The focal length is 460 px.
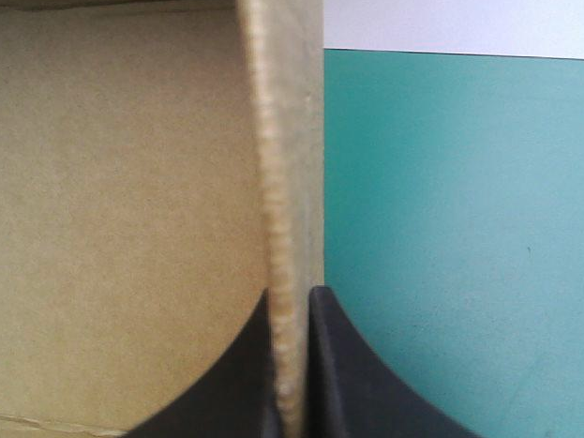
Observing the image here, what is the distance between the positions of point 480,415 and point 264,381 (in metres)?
0.342

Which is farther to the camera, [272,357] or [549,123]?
[549,123]

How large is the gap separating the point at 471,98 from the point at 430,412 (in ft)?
1.571

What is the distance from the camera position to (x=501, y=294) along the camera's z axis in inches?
15.43

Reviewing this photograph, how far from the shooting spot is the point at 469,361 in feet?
1.243

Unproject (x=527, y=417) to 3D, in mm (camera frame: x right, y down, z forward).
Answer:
(173, 146, 350)

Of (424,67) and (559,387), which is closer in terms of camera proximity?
(559,387)

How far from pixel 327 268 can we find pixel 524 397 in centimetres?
19.1

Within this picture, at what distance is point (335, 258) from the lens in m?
0.457

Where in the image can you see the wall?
(286, 183)

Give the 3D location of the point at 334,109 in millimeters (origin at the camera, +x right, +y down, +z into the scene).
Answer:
(50, -131, 545)

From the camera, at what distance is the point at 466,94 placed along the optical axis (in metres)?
0.493

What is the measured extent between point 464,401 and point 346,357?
0.330 metres

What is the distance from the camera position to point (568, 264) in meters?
0.384

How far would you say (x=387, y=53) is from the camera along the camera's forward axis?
55.7 centimetres

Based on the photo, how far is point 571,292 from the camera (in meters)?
0.374

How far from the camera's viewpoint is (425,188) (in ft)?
1.505

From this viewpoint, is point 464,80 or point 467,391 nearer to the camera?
point 467,391
